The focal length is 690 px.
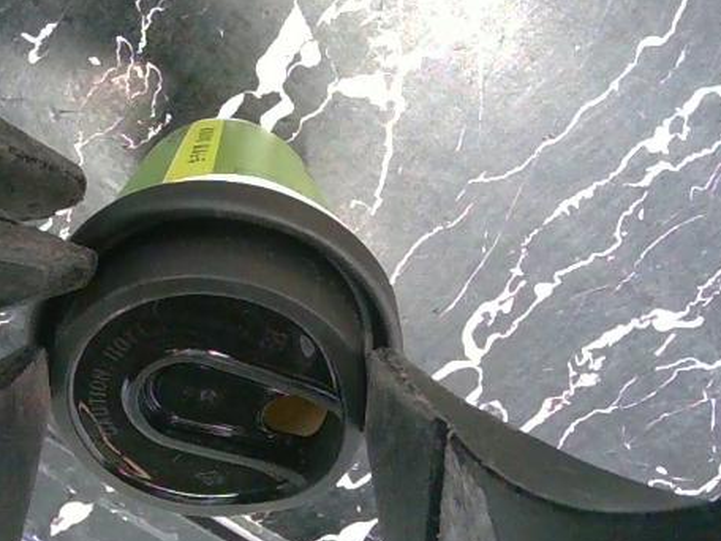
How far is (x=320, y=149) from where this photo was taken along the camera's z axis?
9.92 inches

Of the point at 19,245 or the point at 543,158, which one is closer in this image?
the point at 19,245

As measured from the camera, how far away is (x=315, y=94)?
0.242 m

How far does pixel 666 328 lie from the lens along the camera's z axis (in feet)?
1.028

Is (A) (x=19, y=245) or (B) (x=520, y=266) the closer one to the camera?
(A) (x=19, y=245)

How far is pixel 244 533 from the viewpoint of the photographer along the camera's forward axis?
1.117 ft

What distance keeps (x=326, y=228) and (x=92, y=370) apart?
58 millimetres

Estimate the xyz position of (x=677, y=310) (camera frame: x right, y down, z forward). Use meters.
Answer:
(0.129, 0.017, 0.310)

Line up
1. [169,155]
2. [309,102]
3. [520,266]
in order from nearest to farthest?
[169,155] → [309,102] → [520,266]

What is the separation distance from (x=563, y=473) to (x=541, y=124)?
0.199 metres

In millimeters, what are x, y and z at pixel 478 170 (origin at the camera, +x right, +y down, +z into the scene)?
(42, -37, 266)

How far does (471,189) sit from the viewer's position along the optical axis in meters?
0.269

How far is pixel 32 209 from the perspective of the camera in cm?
13.9

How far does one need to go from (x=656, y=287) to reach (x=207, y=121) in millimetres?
195

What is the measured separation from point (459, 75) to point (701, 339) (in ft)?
0.533

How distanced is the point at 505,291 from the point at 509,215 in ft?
0.111

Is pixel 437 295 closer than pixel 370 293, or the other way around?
pixel 370 293

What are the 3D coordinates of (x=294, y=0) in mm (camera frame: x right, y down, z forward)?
(-22, -89, 227)

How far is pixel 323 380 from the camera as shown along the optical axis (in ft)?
0.476

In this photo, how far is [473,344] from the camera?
0.303m

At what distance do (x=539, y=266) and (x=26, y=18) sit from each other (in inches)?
8.38

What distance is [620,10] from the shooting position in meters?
0.247

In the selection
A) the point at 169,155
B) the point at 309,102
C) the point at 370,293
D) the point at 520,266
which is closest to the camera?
the point at 370,293
